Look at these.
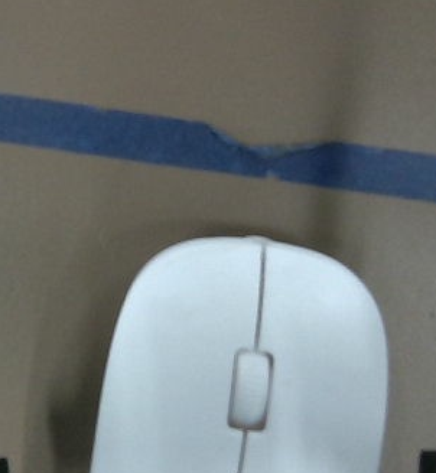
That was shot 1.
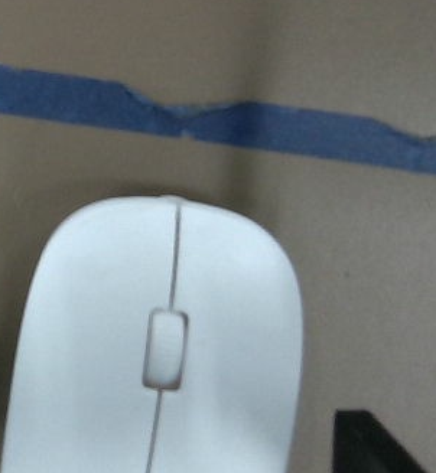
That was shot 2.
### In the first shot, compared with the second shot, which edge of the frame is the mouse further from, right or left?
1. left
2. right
1.

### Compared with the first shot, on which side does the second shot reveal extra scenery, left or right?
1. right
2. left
1.

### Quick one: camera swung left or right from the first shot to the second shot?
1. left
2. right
2.

